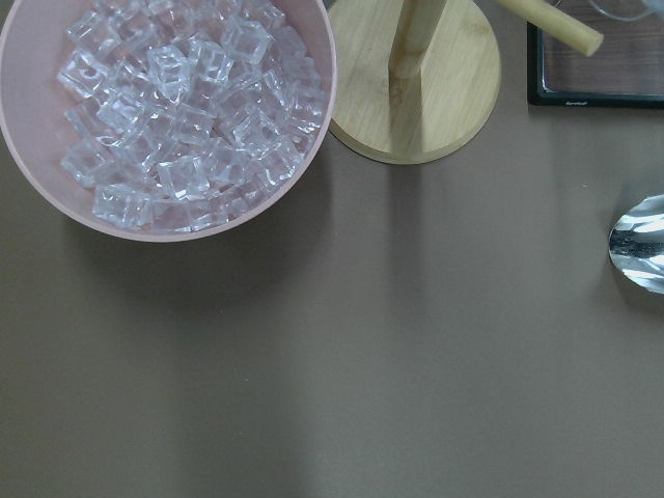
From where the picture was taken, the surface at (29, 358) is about 35.9 centimeters away.
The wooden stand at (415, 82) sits 37.1 centimeters from the camera.
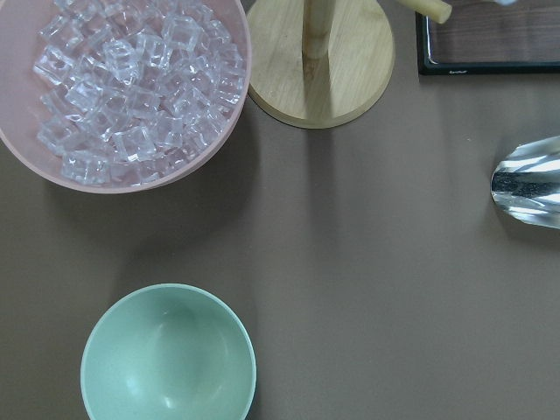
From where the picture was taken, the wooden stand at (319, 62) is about 38.3 centimeters away.
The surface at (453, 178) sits 38.2 centimeters from the camera.
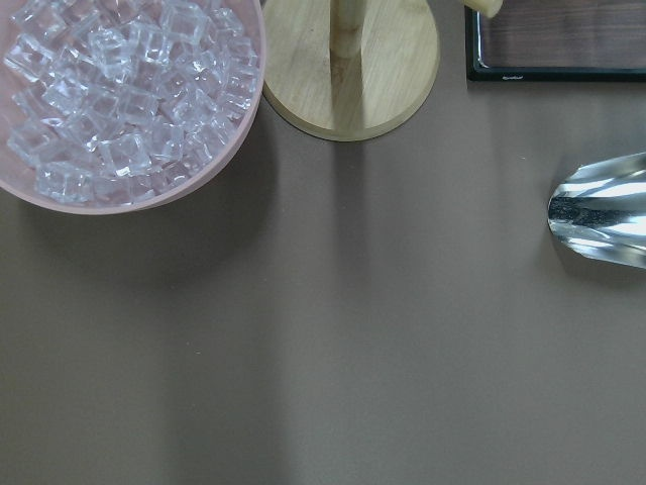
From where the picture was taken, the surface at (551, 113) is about 38.3 centimeters away.
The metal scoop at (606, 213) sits 36.1 centimeters from the camera.
